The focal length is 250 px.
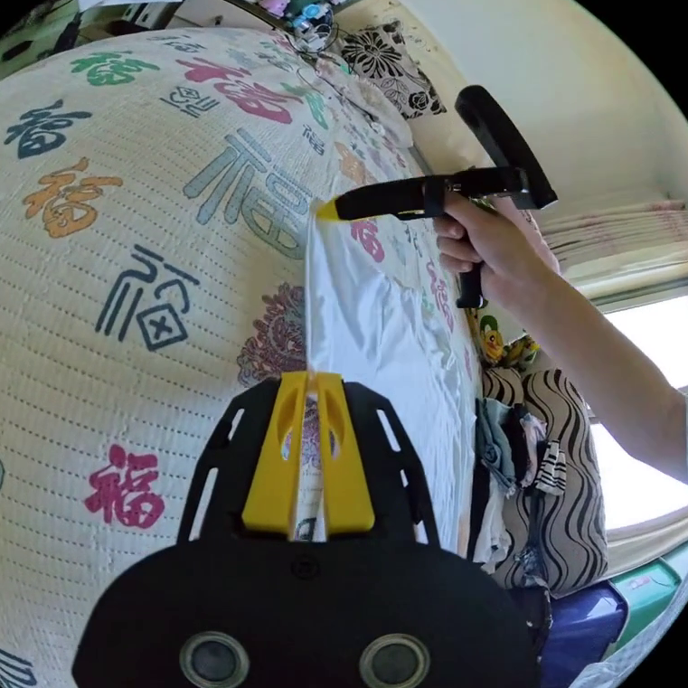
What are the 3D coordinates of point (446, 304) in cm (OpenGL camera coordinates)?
(33.7, 13.3, -80.5)

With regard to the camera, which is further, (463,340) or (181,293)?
(463,340)

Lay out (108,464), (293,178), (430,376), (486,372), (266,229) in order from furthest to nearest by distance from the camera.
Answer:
(486,372), (430,376), (293,178), (266,229), (108,464)

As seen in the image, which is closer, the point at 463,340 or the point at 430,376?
the point at 430,376

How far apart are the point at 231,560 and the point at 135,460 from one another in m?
0.126

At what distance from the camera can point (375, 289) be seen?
386 millimetres

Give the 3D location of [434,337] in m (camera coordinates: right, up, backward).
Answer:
(0.213, 0.017, -0.582)

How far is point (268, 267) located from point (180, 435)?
0.173 m

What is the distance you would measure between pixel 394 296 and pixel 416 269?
0.226 m

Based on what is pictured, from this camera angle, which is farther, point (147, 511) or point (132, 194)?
point (132, 194)

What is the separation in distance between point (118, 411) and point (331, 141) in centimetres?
62.7

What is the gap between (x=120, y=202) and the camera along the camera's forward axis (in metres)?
0.128

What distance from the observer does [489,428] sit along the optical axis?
0.892 meters

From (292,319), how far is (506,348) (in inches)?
56.49

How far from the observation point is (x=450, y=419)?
58.1 cm

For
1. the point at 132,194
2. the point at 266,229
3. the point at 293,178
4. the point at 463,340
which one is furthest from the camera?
the point at 463,340

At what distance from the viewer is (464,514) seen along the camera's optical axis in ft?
2.006

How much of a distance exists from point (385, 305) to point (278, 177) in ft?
0.797

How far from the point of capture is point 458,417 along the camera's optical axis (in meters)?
0.652

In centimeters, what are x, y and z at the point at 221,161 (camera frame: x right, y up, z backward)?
(-12.6, 20.4, -21.8)

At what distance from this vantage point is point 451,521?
502 millimetres

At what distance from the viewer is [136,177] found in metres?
0.140

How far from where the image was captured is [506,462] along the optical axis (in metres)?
0.793
